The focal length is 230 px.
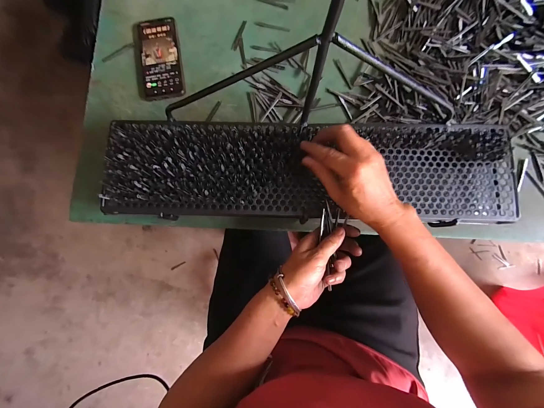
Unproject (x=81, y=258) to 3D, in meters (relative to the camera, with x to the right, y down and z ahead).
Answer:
(-0.838, 0.239, 1.029)

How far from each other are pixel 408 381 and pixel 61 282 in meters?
1.332

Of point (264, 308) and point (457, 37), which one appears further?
point (457, 37)

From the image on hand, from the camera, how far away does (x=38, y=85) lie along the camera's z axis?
1.177 m

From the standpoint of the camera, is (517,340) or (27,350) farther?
(27,350)

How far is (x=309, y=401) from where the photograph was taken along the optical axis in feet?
0.736

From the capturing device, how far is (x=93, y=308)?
101.9cm

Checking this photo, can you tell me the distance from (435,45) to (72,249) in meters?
1.408

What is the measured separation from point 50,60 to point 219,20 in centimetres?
131.2

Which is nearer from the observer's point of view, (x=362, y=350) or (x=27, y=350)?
(x=362, y=350)

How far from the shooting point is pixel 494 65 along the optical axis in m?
0.412

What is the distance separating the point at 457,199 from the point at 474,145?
80mm

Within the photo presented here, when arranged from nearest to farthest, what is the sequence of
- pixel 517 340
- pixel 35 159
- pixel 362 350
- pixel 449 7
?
pixel 517 340 → pixel 362 350 → pixel 449 7 → pixel 35 159

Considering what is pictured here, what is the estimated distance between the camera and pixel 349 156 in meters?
0.263

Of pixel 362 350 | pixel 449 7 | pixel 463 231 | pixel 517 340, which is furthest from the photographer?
pixel 449 7

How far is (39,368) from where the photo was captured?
0.982 m

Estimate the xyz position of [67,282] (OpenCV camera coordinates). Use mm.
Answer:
(-907, 347, 1035)

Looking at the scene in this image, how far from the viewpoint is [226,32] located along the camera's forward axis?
45.5cm

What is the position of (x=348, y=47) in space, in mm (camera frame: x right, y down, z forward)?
(69, -142, 211)

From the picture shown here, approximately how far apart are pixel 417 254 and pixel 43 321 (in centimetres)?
144.1

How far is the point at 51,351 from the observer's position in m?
0.983

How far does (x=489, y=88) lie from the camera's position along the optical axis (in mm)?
407

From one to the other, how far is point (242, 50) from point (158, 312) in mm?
1007
